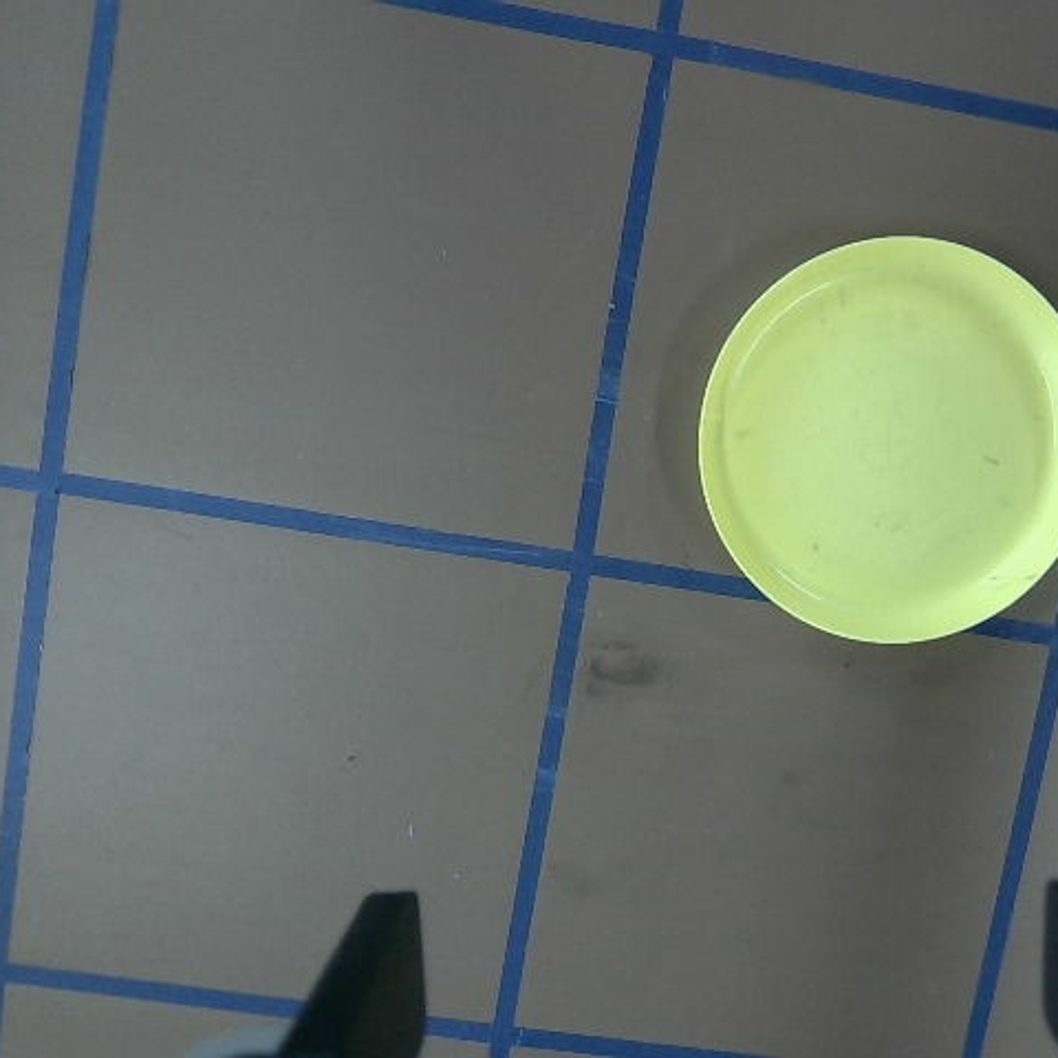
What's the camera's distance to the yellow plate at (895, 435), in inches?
It's 18.8in away.
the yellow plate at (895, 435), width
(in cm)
I'd say 18.3cm.
